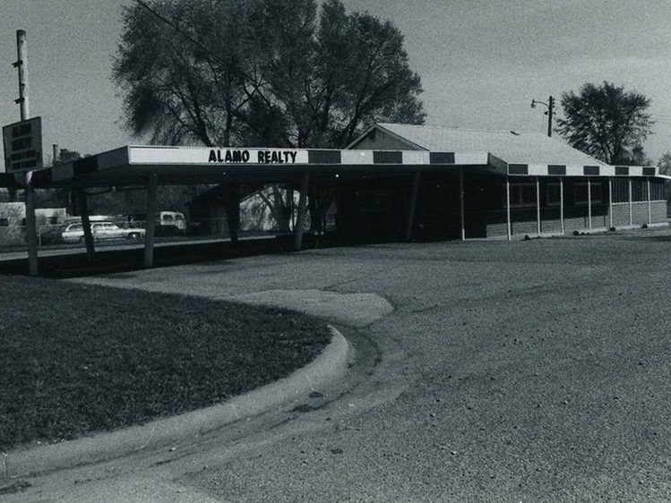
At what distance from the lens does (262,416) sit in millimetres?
5774

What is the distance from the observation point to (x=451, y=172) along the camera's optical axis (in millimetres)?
27024

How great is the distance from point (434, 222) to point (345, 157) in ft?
28.4

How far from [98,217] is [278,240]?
66.0ft

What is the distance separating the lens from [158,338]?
7.99 metres

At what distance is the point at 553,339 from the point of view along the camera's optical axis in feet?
26.3

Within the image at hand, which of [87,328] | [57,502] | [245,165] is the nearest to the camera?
[57,502]

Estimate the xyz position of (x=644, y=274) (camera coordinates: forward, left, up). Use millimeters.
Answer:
(13209, -5535, -409)

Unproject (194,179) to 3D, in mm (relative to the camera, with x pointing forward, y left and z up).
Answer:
(25165, 4794, 2458)

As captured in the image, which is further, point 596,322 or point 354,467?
point 596,322

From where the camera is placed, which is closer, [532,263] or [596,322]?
[596,322]

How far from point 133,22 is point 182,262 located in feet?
74.8

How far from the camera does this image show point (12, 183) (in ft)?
68.3

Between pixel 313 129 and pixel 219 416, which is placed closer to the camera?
pixel 219 416

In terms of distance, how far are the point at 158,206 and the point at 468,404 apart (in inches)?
2194

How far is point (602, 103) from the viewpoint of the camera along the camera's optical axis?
71.6 metres

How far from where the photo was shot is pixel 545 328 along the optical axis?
28.3 ft

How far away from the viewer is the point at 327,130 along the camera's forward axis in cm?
4581

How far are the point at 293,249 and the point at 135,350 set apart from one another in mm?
16533

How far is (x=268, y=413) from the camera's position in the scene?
584 centimetres

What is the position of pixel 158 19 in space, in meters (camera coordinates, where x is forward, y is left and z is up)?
(38.58, 9.27, 12.15)

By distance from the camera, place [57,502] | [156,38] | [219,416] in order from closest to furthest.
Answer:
1. [57,502]
2. [219,416]
3. [156,38]

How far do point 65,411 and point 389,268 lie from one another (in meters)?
11.8
